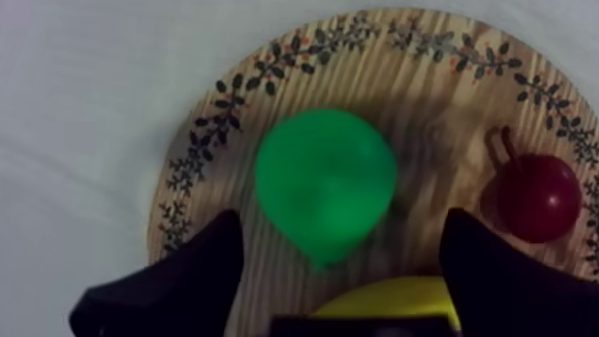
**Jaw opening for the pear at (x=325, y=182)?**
Roughly 2.7 inches.

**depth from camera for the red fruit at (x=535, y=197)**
Roughly 7.3 inches.

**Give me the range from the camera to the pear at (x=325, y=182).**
Roughly 6.7 inches.

